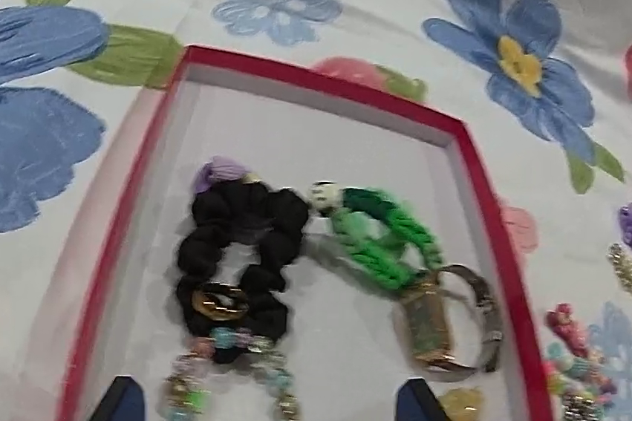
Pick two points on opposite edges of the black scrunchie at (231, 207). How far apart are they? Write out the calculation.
Actual span: about 4.6 cm
Edges: (177, 249), (281, 270)
Span in pixels = sqrt((281 - 177)^2 + (270 - 249)^2) = 106 px
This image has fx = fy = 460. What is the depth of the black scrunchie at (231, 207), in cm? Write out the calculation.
Distance = focal length * actual span / span in pixels = 460 * 4.6 / 106 = 20.0 cm
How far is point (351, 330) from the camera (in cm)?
21.6
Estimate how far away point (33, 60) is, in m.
0.239
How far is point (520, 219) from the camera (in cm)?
30.8
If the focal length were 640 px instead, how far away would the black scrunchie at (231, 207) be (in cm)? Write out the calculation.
Distance = focal length * actual span / span in pixels = 640 * 4.6 / 106 = 27.8 cm
